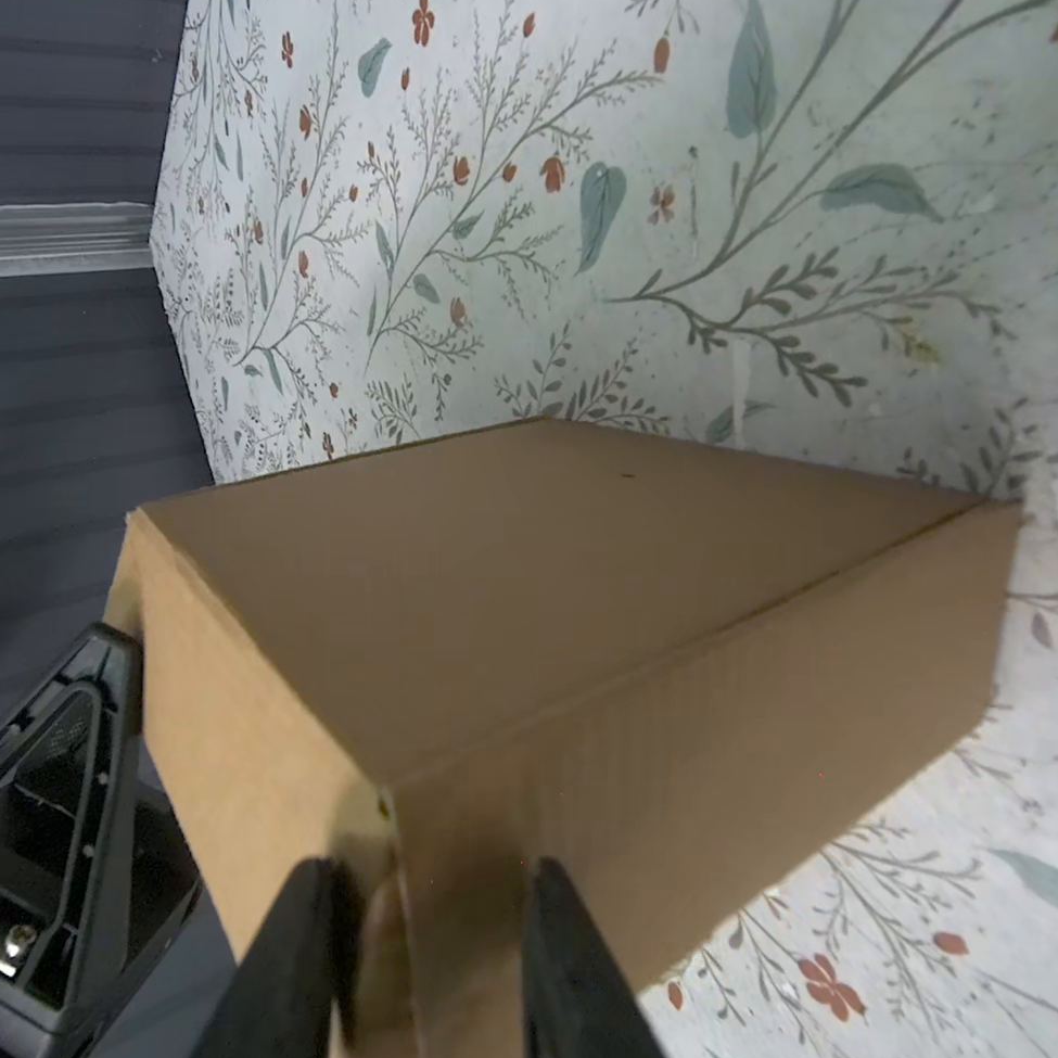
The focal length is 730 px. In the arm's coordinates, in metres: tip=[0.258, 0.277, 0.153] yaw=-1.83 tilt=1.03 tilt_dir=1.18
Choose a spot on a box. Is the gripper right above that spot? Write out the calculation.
Box: at (624, 654)
Where the gripper would land: (669, 780)
Offset right in the image ≈ -0.002 m
Offset up in the image ≈ 0.023 m
Image right, in the arm's axes = (cos(yaw), sin(yaw)) = (cos(-1.83), sin(-1.83)) = (-0.256, -0.967)
Image up, in the arm's axes = (-sin(yaw), cos(yaw)) = (0.967, -0.256)
Move = offset right · image right + offset up · image up = -0.002 · (-0.256, -0.967) + 0.023 · (0.967, -0.256) = (0.023, -0.004) m
New position = tip + move = (0.258, 0.277) + (0.023, -0.004) = (0.281, 0.273) m
Length of the move = √(0.023² + (-0.004)²) = 0.023 m
Lined up (within 0.02 m)? 0.023 ≥ 0.02, so no
